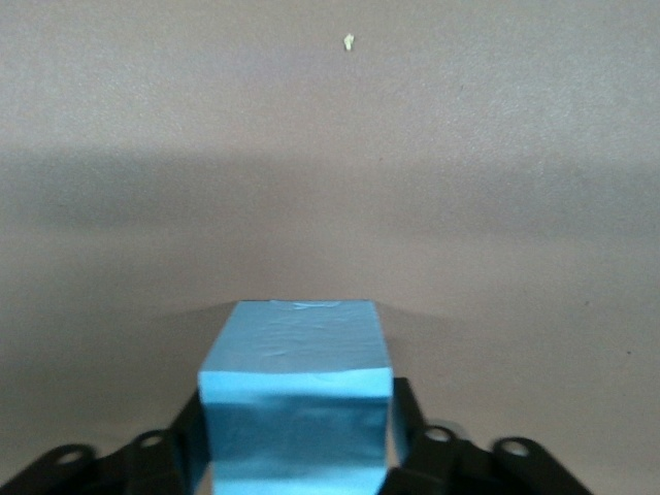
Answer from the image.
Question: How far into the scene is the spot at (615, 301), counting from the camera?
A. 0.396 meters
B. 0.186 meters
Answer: B. 0.186 meters

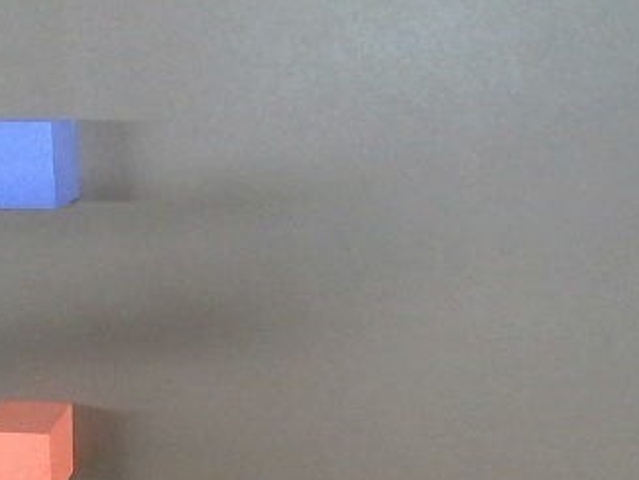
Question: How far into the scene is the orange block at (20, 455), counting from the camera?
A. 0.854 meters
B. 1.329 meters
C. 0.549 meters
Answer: C. 0.549 meters

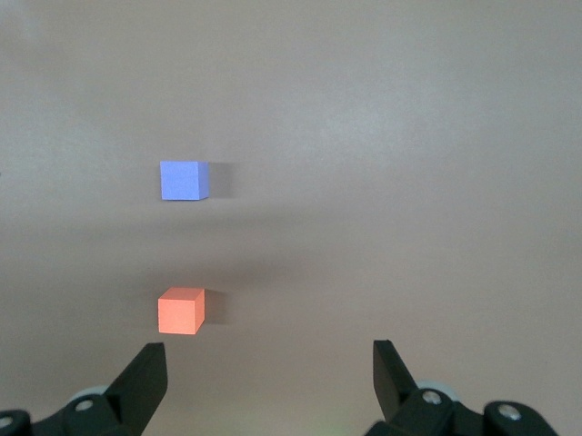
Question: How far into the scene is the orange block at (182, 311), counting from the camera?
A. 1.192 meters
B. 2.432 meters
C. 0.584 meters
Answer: C. 0.584 meters

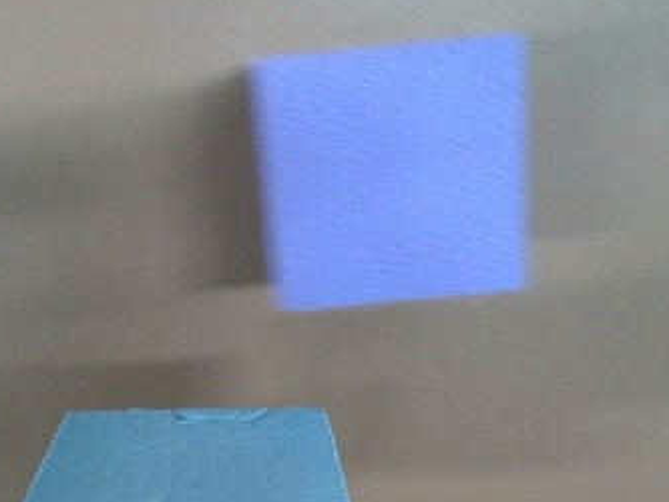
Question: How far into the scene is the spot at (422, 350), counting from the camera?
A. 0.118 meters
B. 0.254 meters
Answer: B. 0.254 meters

